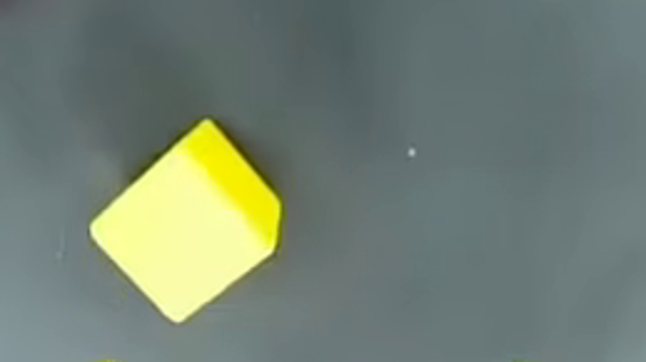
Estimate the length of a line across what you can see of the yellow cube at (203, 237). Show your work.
True size ≈ 3.1 cm
Edge pixels: (145, 171), (239, 278)
Size in pixels = √((239 - 145)² + (278 - 171)²) = 142 px
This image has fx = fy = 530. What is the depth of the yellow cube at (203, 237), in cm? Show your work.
Depth = focal length · true size / size in pixels = 530 · 3.1 / 142 = 11.6 cm
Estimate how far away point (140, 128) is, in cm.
13.4
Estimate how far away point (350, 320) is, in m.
0.150
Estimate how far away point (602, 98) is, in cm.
13.2
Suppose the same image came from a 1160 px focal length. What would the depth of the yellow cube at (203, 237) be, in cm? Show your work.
Depth = focal length · true size / size in pixels = 1160 · 3.1 / 142 = 25.3 cm
